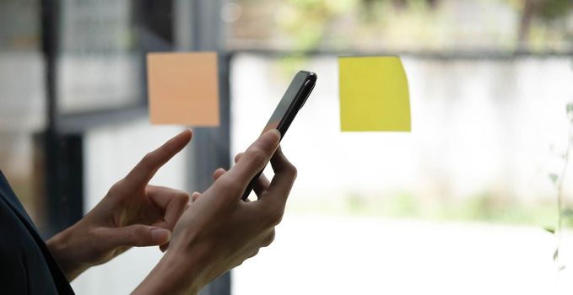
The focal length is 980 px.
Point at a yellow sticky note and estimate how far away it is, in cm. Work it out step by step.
Pixel: (373, 94)
Edges: (357, 56), (389, 131)
Size in the image = sqrt((389 - 357)^2 + (131 - 56)^2) = 82 px
Actual size ≈ 8.2 cm
Depth = focal length * actual size / size in the image = 980 * 8.2 / 82 = 98.0 cm
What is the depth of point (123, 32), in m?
1.22
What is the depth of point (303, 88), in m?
0.88
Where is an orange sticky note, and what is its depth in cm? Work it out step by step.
Pixel: (183, 88)
Edges: (161, 53), (207, 126)
Size in the image = sqrt((207 - 161)^2 + (126 - 53)^2) = 86 px
Actual size ≈ 9.6 cm
Depth = focal length * actual size / size in the image = 980 * 9.6 / 86 = 109.4 cm
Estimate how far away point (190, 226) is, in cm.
82.4
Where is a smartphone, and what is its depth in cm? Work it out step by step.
Pixel: (288, 111)
Edges: (242, 197), (308, 72)
Size in the image = sqrt((308 - 242)^2 + (197 - 72)^2) = 141 px
Actual size ≈ 12.8 cm
Depth = focal length * actual size / size in the image = 980 * 12.8 / 141 = 89.0 cm
